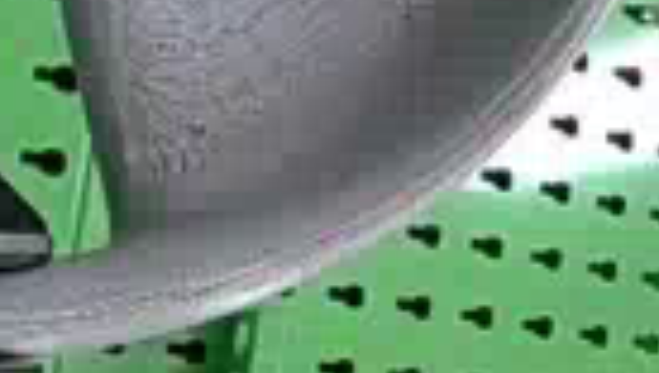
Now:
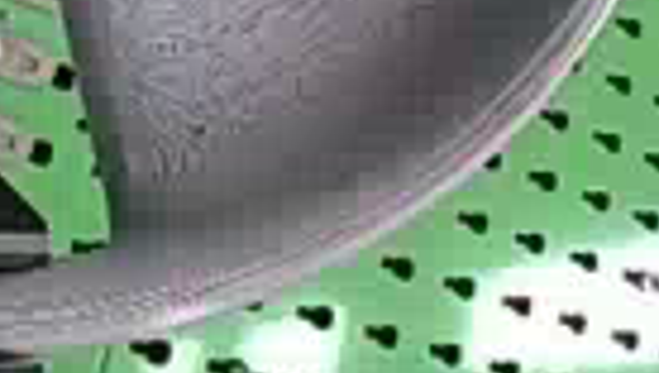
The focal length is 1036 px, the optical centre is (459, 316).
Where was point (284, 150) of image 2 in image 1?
moved
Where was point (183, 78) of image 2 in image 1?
moved
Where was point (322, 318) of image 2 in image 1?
hidden
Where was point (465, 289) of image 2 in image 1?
hidden
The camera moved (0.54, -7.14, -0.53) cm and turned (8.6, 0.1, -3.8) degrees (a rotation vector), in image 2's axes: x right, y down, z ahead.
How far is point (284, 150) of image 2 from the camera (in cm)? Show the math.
In image 1: it moved, so can't triangulate
Depth by eye ≈ 17.8 cm
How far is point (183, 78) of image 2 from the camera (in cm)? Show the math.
In image 1: it moved, so can't triangulate
Depth by eye ≈ 17.0 cm
